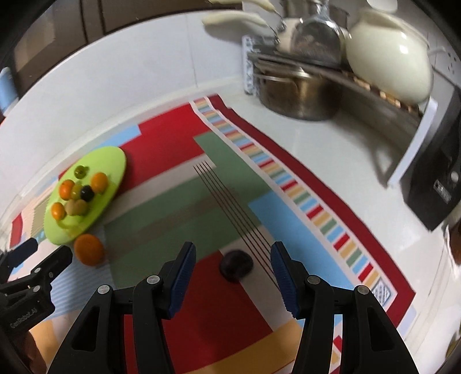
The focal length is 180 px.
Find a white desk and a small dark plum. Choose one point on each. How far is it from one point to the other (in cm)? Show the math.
White desk: pixel (331, 149), depth: about 26.3 cm
Small dark plum: pixel (236, 265), depth: about 14.3 cm
Offset in the image plane: about 21.7 cm
Depth offset = 26.3 - 14.3 = 12.0 cm
Straight-line distance = sqrt(offset in the image plane^2 + depth offset^2) = sqrt(21.7^2 + 12.0^2) = 24.8 cm
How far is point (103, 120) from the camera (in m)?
0.283
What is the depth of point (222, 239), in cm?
18.3
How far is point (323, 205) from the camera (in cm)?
19.9
